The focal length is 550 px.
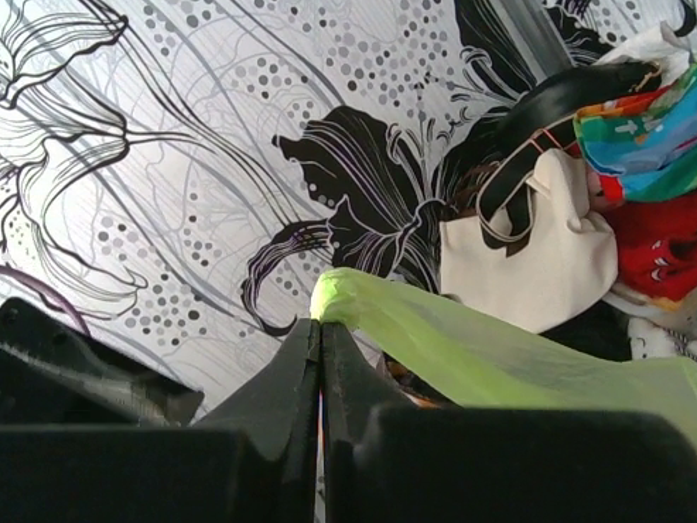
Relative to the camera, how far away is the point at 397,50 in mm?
805

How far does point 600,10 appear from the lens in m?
0.76

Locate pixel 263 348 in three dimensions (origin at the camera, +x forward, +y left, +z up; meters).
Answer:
(0.841, 0.131, -0.133)

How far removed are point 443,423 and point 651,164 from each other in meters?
0.73

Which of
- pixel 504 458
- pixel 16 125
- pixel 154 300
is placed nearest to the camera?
pixel 504 458

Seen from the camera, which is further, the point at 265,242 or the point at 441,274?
the point at 441,274

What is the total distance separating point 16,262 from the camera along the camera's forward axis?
0.66m

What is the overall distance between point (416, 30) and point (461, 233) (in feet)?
1.02

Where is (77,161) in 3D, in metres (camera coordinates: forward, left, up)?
(0.660, 0.336, 0.124)

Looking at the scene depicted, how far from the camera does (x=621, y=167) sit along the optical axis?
0.67m

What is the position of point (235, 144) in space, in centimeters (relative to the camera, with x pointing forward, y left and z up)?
(73.9, 15.4, 15.9)

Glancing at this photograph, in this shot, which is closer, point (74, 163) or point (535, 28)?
point (74, 163)

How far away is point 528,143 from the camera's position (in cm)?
74.9

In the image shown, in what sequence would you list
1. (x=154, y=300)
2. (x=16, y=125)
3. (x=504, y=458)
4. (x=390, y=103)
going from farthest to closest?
(x=390, y=103) → (x=154, y=300) → (x=16, y=125) → (x=504, y=458)

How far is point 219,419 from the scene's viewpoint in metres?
0.08

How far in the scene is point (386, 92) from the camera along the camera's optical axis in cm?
81.6

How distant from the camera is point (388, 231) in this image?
34.66 inches

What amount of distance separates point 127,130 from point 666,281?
26.02 inches

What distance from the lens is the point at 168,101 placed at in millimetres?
687

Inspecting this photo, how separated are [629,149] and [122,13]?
2.103 feet

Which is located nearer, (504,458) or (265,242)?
(504,458)

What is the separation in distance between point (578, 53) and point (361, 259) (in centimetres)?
46.3

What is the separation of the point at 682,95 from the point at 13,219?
0.85 m
